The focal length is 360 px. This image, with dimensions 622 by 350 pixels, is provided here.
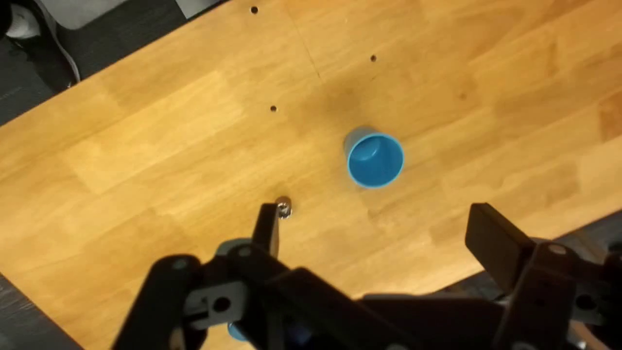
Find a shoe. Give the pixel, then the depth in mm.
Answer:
(45, 59), 1149 mm

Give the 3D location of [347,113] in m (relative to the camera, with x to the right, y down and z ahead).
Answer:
(0.052, -0.095, 0.532)

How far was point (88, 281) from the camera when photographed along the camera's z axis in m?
0.611

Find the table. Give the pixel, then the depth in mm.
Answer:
(169, 131), 523 mm

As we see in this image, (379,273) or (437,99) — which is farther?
(379,273)

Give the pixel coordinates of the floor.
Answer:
(138, 43)

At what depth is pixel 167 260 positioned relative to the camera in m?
0.105

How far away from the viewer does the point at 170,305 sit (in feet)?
0.292

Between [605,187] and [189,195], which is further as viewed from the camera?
[605,187]

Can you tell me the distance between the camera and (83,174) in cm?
53.8

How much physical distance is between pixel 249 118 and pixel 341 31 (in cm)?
17.9

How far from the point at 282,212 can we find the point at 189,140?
179 millimetres

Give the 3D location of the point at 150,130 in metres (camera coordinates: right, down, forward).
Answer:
(-0.236, -0.068, 0.520)

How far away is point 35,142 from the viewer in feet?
1.694

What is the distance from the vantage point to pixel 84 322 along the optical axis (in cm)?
64.0

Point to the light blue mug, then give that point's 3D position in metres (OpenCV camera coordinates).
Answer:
(374, 160), at (0.094, -0.025, 0.542)

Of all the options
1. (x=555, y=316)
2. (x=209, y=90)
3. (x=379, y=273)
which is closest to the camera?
(x=555, y=316)

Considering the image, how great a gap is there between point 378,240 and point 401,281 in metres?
0.102

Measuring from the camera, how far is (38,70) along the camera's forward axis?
3.810ft

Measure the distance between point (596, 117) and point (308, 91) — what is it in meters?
0.457

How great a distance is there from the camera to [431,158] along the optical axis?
570 mm
